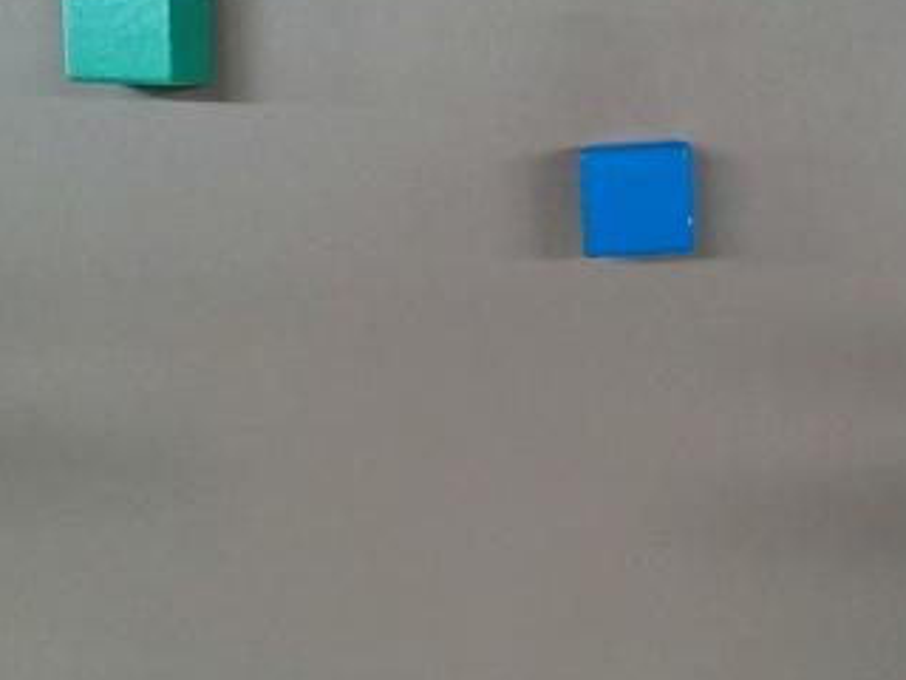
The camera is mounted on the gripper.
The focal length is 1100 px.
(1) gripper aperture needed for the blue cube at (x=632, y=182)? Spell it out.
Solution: Five centimetres
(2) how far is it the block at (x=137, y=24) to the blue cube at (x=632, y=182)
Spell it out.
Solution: Twenty-three centimetres
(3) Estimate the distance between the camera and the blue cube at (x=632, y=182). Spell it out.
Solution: Forty-nine centimetres
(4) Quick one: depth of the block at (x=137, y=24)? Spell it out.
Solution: Forty-eight centimetres
